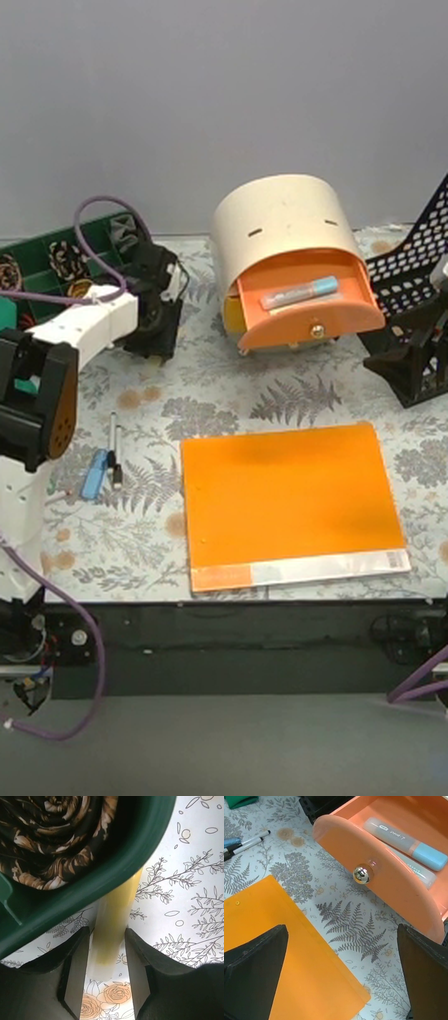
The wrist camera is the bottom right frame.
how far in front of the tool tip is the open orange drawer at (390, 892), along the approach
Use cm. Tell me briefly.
That'd be 8.7 cm.

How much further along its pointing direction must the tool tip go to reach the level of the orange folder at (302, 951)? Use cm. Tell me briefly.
About 11.5 cm along the axis.

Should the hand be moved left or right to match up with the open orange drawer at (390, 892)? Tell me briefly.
Right!

